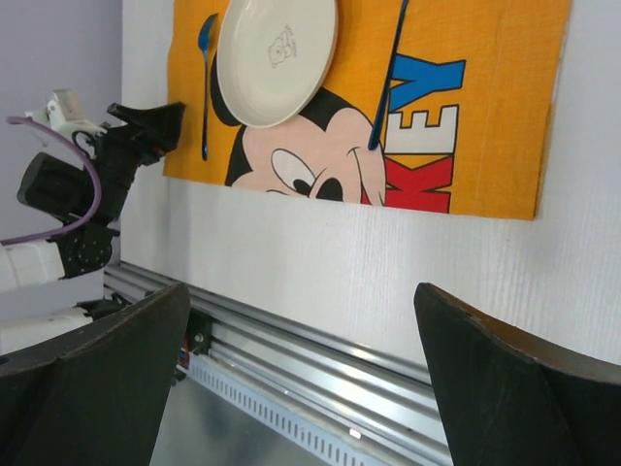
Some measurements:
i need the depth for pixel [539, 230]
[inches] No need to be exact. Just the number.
12
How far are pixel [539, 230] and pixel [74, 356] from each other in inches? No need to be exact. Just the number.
13
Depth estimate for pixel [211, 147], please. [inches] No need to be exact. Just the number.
22
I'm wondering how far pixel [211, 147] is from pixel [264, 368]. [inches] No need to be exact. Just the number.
13
